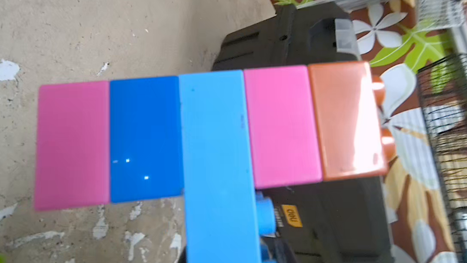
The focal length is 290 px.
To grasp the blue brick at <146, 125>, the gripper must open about 2 centimetres.
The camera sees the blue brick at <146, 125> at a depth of 8 centimetres.
